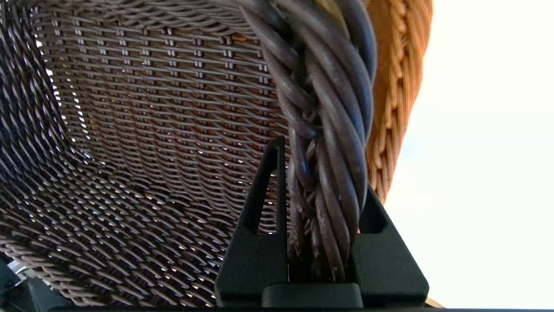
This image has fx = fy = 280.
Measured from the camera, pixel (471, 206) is 293 mm away.
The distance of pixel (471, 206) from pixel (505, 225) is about 37 mm.
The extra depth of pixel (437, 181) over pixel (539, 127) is 59 mm.
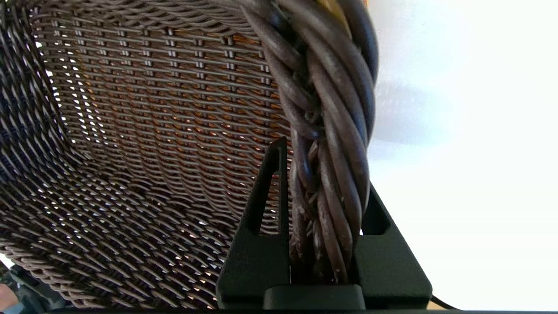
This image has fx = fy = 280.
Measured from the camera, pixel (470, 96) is 266 mm away.
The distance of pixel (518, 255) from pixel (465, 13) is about 266 mm.
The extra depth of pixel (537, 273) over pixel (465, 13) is 71 mm.
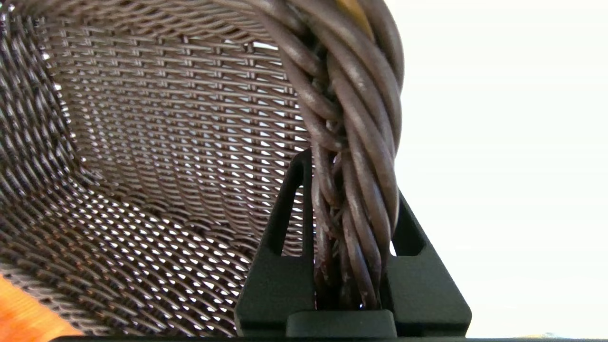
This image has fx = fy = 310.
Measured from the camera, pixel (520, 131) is 256 mm away.
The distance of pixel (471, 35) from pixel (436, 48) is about 26 mm.
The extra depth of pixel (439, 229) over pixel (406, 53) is 57 mm.
